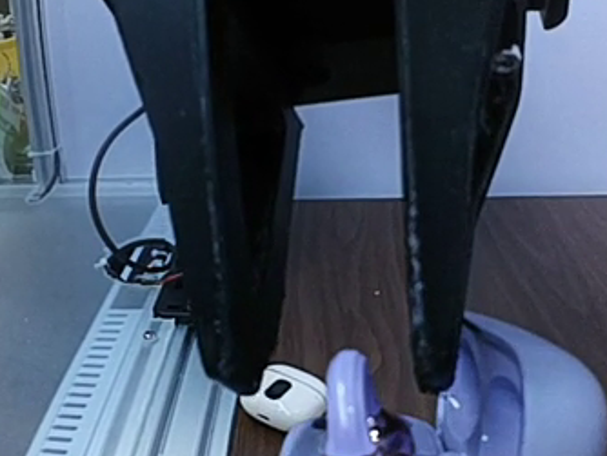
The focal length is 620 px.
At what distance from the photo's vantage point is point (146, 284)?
0.53 metres

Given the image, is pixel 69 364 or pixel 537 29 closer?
pixel 69 364

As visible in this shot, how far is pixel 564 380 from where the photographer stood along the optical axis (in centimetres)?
6.6

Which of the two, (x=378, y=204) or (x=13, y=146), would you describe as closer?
(x=378, y=204)

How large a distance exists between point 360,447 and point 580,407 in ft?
0.09

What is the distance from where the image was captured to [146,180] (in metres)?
0.76

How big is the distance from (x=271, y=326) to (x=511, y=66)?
6.7 cm

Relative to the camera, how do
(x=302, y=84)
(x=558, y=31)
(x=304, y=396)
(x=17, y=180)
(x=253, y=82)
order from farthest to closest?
(x=17, y=180), (x=558, y=31), (x=304, y=396), (x=302, y=84), (x=253, y=82)

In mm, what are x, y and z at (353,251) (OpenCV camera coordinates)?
(48, 23, 590)

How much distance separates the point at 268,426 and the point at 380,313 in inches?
6.00

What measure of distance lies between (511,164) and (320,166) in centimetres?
24.0

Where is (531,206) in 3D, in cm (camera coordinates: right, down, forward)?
(25.9, -2.4, 66.9)

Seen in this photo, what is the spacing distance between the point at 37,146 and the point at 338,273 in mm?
434

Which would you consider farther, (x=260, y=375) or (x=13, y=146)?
(x=13, y=146)

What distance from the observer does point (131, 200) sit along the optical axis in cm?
70.7

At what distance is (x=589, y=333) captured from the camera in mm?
447

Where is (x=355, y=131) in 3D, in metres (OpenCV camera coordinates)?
(0.059, -0.111, 0.702)

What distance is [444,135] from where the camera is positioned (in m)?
0.07

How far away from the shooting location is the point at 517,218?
64.1 cm

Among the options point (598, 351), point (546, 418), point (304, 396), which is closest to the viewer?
point (546, 418)

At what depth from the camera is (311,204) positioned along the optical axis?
69.4 centimetres

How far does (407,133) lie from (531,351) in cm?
3.2

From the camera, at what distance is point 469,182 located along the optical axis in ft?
0.24
